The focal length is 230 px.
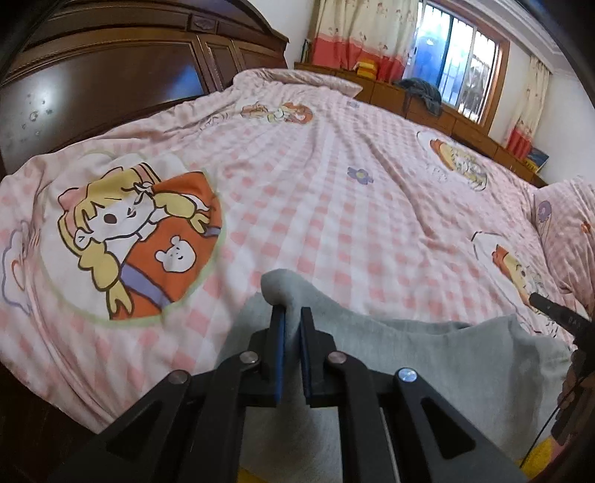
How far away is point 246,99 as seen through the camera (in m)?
0.630

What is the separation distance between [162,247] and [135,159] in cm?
19.0

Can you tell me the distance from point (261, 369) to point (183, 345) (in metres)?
0.100

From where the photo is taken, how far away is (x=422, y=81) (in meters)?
1.455

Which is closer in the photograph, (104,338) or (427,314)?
(104,338)

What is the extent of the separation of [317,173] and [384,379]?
1.149 ft

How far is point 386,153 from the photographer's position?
52.9 cm

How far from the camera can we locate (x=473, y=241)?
0.338 m

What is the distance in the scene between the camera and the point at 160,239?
0.206 metres

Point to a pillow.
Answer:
(569,222)

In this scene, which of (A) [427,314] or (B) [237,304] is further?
(A) [427,314]

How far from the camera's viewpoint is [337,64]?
1664mm

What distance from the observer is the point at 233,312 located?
0.170 metres

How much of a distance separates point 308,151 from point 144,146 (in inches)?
12.52

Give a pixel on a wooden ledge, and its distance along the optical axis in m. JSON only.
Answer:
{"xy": [421, 116], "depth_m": 1.635}

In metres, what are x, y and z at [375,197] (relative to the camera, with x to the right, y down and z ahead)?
(0.147, -0.094, 0.357)

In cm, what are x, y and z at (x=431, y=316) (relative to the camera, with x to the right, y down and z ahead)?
(14.5, 6.4, 19.2)

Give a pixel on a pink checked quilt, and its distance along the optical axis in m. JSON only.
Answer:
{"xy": [316, 193], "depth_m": 0.317}

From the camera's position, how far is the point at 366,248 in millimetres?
255

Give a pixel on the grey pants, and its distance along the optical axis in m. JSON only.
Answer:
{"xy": [427, 356], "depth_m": 0.140}

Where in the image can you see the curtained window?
[446, 48]

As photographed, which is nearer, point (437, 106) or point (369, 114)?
point (369, 114)

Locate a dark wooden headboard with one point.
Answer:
(111, 81)
